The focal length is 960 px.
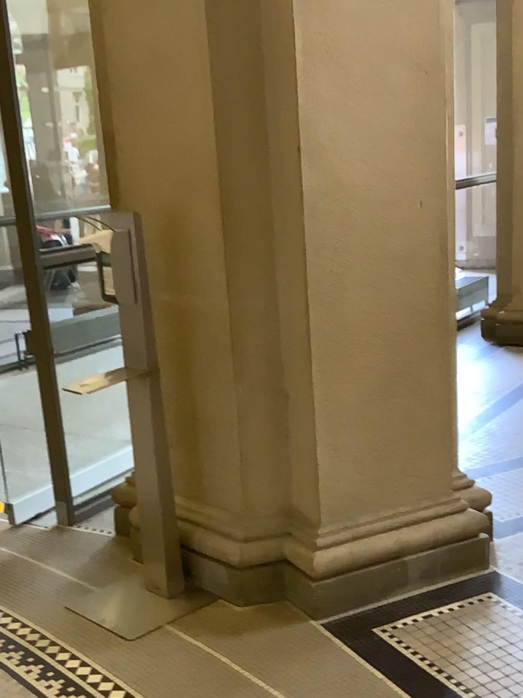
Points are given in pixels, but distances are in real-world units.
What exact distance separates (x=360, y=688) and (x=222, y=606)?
0.70m

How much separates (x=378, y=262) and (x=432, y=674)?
1.28m

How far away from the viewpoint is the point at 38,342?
4.04m

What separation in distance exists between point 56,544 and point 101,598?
0.61m

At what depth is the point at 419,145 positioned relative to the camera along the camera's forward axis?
3.15 m

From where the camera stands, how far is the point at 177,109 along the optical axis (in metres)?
3.11

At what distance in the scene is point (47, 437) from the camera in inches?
158

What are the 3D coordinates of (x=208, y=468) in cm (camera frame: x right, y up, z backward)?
(-19, -42, -334)

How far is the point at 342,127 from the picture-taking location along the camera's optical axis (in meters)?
2.94

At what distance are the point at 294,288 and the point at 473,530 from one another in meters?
1.12

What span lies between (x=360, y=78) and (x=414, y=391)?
3.46 ft

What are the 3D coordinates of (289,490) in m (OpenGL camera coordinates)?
(0.09, -0.48, -3.20)

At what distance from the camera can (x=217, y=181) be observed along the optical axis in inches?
121

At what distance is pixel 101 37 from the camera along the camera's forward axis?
3331mm

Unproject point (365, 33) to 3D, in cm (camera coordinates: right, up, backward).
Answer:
(31, 94, -295)

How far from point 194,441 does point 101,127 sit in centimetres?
116

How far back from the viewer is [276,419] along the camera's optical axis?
10.5 ft

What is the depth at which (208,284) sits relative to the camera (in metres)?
3.19
